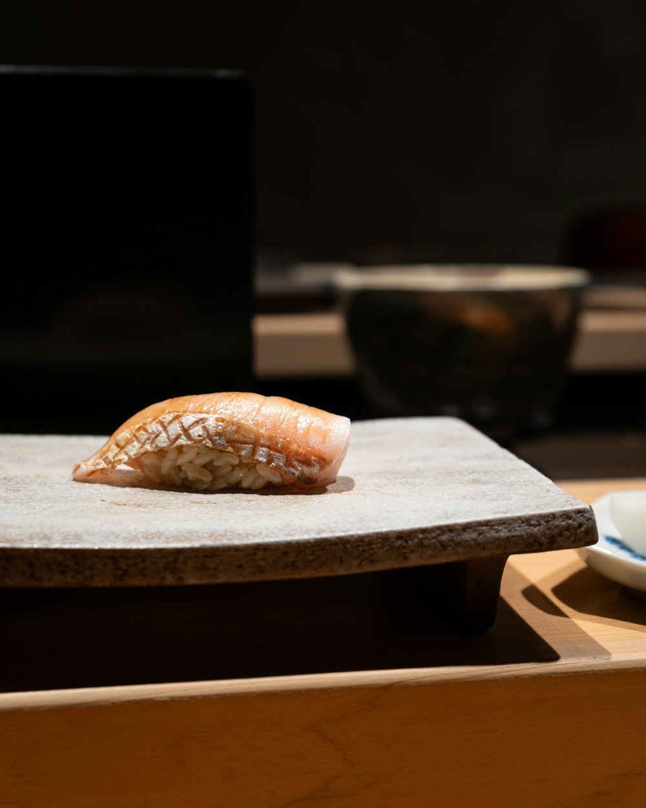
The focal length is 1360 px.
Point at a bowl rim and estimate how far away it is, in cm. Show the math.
Location: (461, 278)
Opposite edges: (333, 278), (590, 275)
Span in the image = √((590 − 333)² + (278 − 275)²) = 257 px
Physical span ≈ 13.0 cm
Depth = focal length × physical span / span in the image = 1360 × 13.0 / 257 = 68.8 cm
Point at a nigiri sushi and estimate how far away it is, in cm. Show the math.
Location: (227, 443)
Opposite edges: (77, 463), (348, 441)
Span in the image = √((348 − 77)² + (463 − 441)²) = 272 px
Physical span ≈ 8.7 cm
Depth = focal length × physical span / span in the image = 1360 × 8.7 / 272 = 43.5 cm
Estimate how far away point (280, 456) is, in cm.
42.8
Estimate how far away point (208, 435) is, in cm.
43.1
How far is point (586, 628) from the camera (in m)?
0.427
